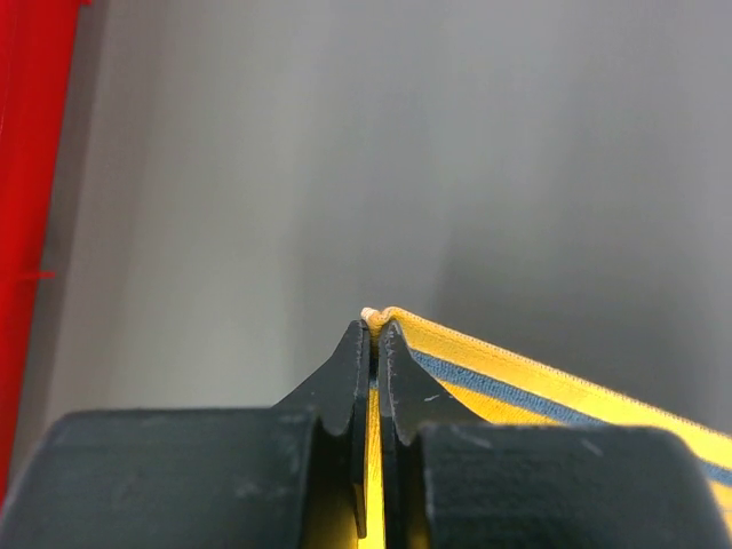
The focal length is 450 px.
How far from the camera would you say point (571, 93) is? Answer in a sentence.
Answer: The depth is 25.8 centimeters.
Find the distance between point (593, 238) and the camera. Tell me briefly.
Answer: 26.1 centimeters.
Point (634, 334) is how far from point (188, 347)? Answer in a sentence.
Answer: They're about 25.9 centimeters apart.
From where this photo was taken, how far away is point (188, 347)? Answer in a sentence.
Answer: It's roughly 24.8 centimeters from the lens.
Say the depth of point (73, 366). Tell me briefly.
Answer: Close to 24.5 centimeters.
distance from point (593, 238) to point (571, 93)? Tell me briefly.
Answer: Roughly 8.6 centimeters.
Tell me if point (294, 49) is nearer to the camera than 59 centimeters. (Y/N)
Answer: Y
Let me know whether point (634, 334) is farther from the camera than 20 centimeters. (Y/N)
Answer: Y
